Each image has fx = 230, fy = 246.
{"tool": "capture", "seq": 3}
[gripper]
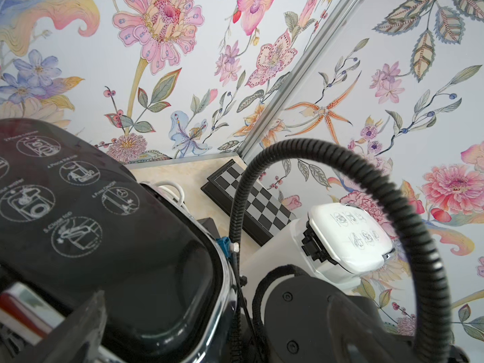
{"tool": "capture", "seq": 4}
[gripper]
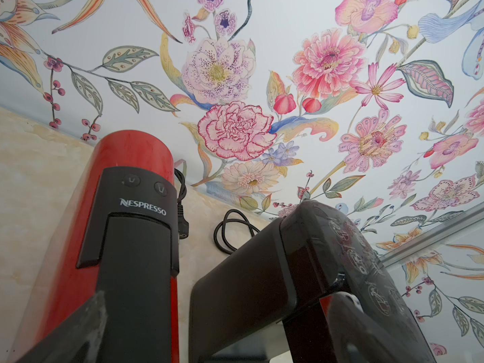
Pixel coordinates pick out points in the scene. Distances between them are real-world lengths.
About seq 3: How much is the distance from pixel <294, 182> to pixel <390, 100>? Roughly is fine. It comes to 33 centimeters.
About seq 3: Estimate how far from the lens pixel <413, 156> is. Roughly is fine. It's roughly 62 centimeters from the lens.
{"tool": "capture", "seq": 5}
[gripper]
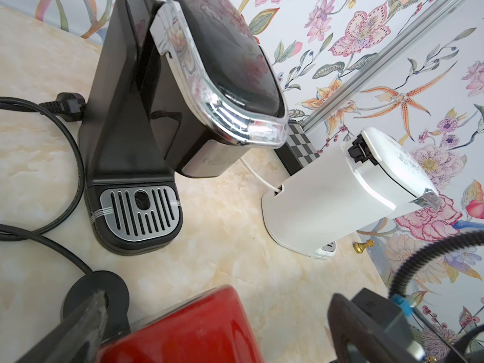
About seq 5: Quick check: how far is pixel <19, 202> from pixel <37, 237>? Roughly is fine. Somewhere around 5 centimeters.
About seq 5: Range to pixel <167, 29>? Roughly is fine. 14 centimeters, roughly.
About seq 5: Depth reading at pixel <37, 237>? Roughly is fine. Somewhere near 21 centimeters.
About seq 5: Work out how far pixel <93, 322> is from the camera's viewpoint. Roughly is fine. The camera is 8 centimeters from pixel <93, 322>.
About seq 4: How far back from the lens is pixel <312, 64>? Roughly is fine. Looks like 40 centimeters.
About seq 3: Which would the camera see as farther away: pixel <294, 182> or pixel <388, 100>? Pixel <294, 182> sits farther back.
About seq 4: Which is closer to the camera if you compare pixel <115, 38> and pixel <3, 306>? Looks like pixel <3, 306>.
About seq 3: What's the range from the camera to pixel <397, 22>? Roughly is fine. I'd say 60 centimeters.
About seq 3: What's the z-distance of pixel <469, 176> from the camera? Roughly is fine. The depth is 57 centimeters.
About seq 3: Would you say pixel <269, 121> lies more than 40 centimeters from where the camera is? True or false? true
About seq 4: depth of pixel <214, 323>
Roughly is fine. Its depth is about 30 centimeters.
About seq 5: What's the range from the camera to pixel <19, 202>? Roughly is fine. I'd say 22 centimeters.
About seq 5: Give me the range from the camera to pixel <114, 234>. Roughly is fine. Roughly 25 centimeters from the viewpoint.
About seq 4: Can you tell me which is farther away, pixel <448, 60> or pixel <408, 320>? It would be pixel <448, 60>.
